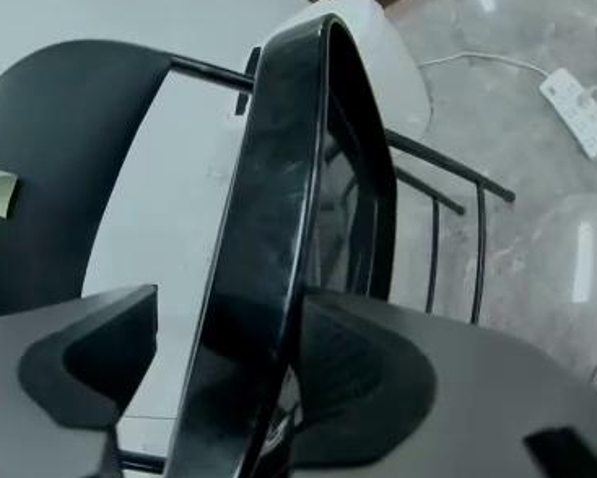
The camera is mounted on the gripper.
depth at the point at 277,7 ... 41.0 inches
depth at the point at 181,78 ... 32.6 inches
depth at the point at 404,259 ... 31.6 inches
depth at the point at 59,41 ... 18.4 inches
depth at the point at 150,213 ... 34.5 inches
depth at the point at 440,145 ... 29.2 inches
